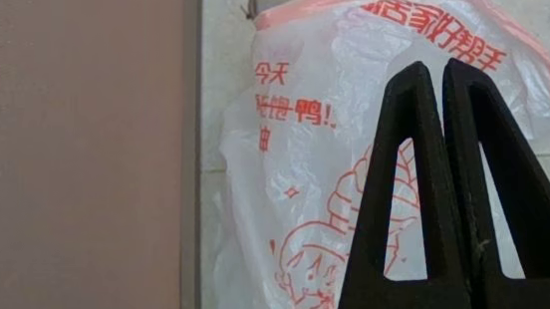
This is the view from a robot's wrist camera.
**What depth would a depth sensor at the camera report for the full trash bag at 305,162 (cm)? Format: JSON**
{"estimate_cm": 48.8}

**farther from camera: the surface at 312,190 or the surface at 152,54? Format: JSON**
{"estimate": "surface at 152,54"}

**Depth to the surface at 546,143, please. I need it in cm. Format: JSON**
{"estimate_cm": 66.8}

**In this picture, how far from the camera is the surface at 301,278 (cm)? Format: JSON**
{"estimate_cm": 48.0}

**Can you tell how far the surface at 314,93 is from the camera (cm)? Format: JSON**
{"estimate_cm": 48.9}

**Would the surface at 248,191 be more than 110 cm from the camera in this shot? Format: JSON**
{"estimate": false}

**How far is the full trash bag at 305,162 located from the surface at 312,190 (cm)? Format: JSON**
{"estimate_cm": 2.1}

